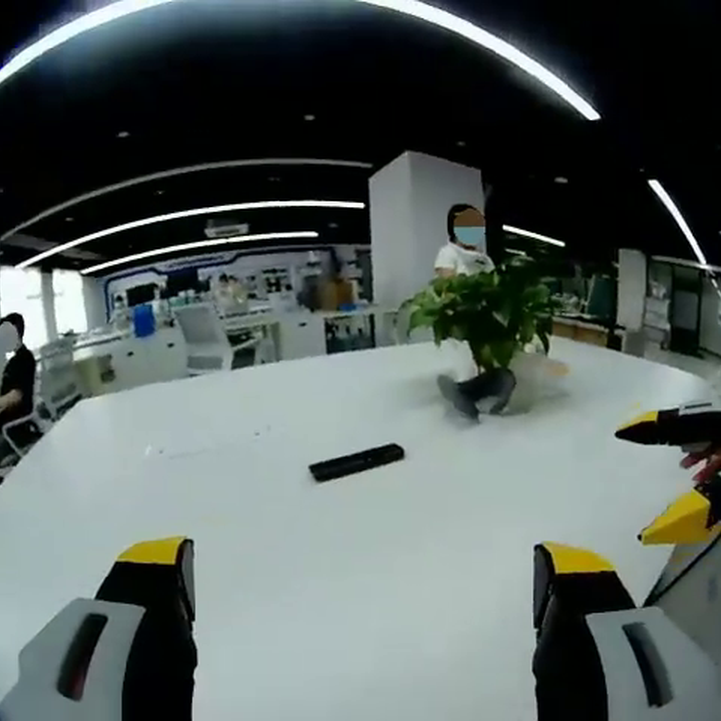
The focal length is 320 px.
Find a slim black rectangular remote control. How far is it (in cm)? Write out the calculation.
Pixel: (356, 463)
Endpoints: (311, 475), (403, 450)
Span in pixels = √((403 - 311)² + (475 - 450)²) = 95 px
Real span ≈ 14.5 cm
Distance = focal length · real span / span in pixels = 320 · 14.5 / 95 = 48.8 cm
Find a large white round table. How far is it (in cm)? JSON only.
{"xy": [322, 586], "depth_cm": 26.1}
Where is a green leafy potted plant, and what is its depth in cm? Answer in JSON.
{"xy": [490, 314], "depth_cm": 60.9}
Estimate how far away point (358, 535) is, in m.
0.331
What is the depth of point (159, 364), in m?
2.121
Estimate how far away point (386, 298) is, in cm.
339.4
